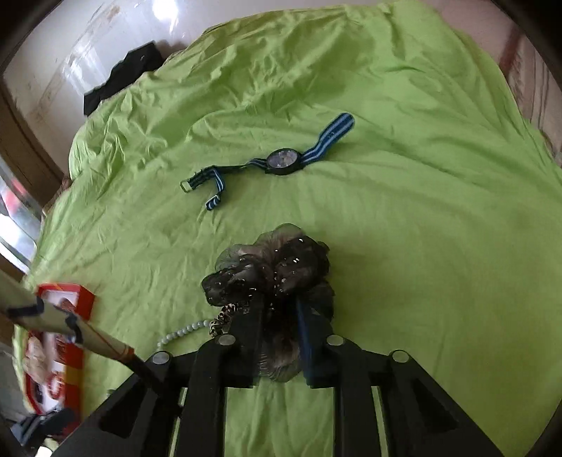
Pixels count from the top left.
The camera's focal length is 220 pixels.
<question>Depth to pixel [118, 102], please. Measure in millimetres.</question>
<answer>330</answer>
<question>Work out how far pixel [247, 162] is from the camera's viewpoint. Measure in millimetres.</question>
<answer>250</answer>
<question>How far into the scene is pixel [124, 322], counting from the camera? Measure in millimetres.</question>
<answer>174</answer>
